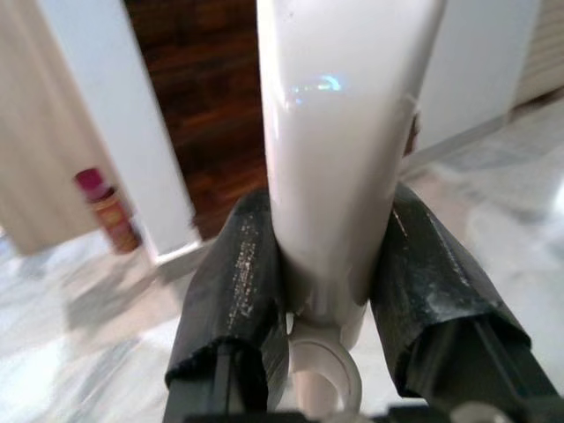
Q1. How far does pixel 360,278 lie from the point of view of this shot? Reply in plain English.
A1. Its depth is about 6.8cm.

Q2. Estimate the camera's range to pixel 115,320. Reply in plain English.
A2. 100.3cm or so.

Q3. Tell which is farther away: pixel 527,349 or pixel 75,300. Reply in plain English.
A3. Pixel 75,300 is further.

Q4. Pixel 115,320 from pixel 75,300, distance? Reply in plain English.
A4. Around 18.3cm, point to point.

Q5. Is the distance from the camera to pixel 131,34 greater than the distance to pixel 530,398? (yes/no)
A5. Yes

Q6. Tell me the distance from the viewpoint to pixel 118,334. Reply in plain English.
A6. It's about 96.4cm away.

